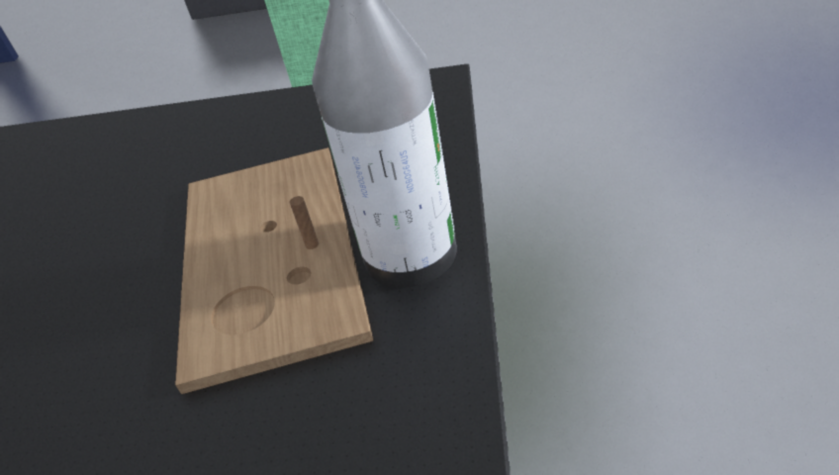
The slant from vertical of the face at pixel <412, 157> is 0°.
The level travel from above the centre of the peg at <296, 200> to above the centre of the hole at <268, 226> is 46 mm.
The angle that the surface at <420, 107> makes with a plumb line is 0°.
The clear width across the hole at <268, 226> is 13 mm.
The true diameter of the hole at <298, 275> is 17 mm.
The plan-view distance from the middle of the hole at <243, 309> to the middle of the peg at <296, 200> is 70 mm.
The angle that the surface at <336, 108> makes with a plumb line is 0°.
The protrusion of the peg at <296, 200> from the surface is 41 mm.
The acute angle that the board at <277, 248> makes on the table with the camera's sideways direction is 77°.
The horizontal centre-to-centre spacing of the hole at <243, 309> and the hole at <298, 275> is 44 mm.
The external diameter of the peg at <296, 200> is 10 mm.
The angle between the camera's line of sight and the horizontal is 41°.
